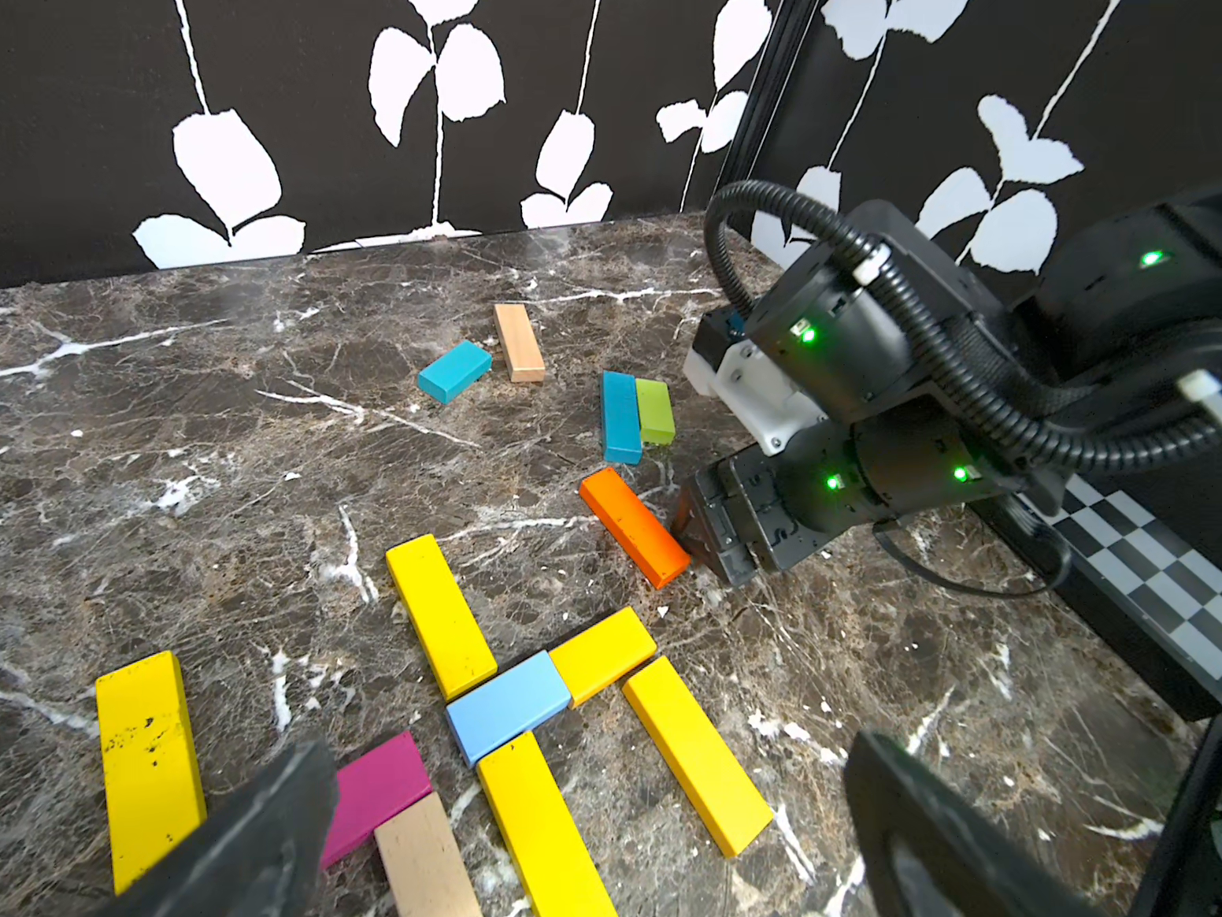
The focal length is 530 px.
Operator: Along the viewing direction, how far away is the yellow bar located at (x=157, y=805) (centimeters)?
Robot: 22.3
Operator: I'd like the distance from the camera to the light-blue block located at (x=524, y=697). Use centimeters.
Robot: 28.1
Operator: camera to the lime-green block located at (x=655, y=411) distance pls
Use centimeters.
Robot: 45.5
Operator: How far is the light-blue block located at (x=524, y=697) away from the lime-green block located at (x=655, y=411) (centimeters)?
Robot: 25.2
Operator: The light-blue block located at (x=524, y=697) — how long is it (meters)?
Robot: 0.059
